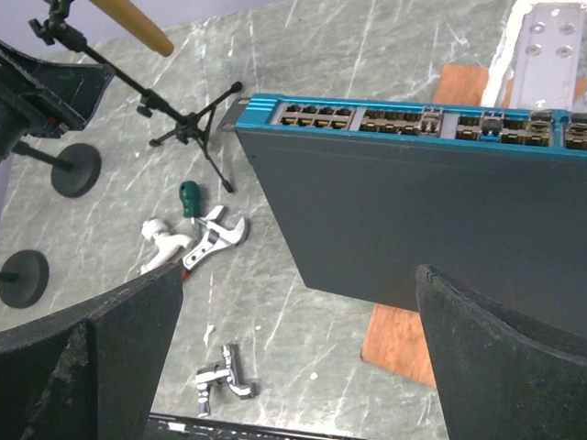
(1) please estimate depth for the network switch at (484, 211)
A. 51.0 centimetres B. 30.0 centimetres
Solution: B
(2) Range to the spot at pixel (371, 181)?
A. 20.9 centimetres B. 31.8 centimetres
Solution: B
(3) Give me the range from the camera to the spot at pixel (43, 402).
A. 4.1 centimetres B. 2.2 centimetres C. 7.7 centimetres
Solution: C
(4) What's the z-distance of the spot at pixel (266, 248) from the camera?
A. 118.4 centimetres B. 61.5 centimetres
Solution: B
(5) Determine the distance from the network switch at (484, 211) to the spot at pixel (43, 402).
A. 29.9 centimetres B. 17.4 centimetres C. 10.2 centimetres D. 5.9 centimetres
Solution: A
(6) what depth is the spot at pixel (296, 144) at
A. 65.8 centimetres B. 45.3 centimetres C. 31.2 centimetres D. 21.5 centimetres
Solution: C
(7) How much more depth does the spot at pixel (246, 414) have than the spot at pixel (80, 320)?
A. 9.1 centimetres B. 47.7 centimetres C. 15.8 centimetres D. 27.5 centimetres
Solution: B
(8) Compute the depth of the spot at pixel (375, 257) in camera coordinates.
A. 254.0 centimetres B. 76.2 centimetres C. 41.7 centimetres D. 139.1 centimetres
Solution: C
